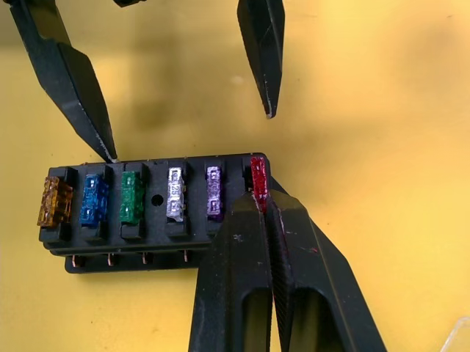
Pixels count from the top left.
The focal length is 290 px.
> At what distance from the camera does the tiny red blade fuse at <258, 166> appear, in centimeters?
10.7 cm
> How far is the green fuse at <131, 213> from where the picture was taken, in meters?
0.104 m
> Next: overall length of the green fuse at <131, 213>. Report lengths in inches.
0.8 in
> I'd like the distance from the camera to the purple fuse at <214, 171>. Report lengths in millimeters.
107 mm
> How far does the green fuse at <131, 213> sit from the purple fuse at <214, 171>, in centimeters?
3.4 cm
